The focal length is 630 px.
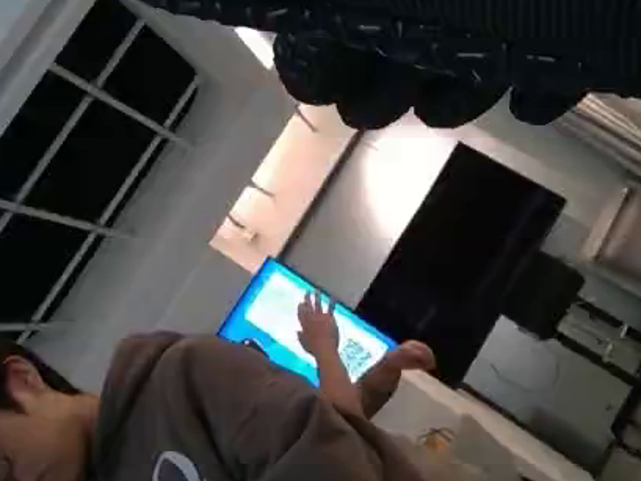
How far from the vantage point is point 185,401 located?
0.690 meters

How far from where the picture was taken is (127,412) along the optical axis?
2.381 ft

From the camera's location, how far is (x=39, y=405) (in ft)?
2.361

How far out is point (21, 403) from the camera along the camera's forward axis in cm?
70.4

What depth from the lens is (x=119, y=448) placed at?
726 mm

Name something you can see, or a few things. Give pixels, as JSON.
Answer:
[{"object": "grey hoodie", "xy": [234, 470]}]

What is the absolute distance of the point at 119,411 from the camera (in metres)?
0.725

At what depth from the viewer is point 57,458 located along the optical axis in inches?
28.01
